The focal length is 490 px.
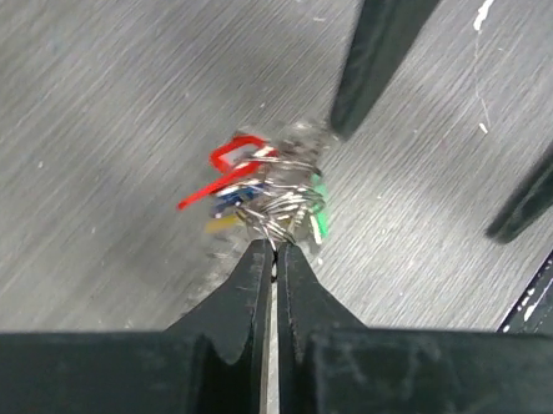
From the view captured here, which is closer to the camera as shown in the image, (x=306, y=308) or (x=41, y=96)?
(x=306, y=308)

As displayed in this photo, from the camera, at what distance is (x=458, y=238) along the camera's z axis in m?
0.346

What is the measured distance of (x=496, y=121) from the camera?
14.24 inches

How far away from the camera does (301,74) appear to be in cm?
34.2

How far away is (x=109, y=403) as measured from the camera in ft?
0.103

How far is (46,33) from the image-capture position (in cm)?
31.7

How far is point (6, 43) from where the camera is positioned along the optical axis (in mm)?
312

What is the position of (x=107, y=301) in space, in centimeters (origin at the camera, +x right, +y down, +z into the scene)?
(-10.5, 5.8, 30.5)

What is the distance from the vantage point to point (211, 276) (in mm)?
316

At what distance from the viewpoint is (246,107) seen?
0.333 meters

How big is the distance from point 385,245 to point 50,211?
0.719ft

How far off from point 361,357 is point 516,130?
0.379 m

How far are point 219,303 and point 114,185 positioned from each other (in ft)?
0.788

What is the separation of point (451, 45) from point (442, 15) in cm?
2.4

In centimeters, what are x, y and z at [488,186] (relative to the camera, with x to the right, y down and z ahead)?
(15.5, -1.5, 35.4)

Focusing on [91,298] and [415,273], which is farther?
[415,273]

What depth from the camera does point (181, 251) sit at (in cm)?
31.5

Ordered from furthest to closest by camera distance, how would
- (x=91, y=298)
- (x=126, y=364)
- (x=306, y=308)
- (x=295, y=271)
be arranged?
1. (x=91, y=298)
2. (x=295, y=271)
3. (x=306, y=308)
4. (x=126, y=364)

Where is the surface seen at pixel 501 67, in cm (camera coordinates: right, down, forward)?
(17.1, -10.6, 36.7)

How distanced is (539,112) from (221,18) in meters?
0.249

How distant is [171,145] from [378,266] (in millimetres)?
161

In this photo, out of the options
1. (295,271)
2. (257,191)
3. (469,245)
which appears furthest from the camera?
(469,245)

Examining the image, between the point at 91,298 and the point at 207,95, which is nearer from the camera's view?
the point at 91,298
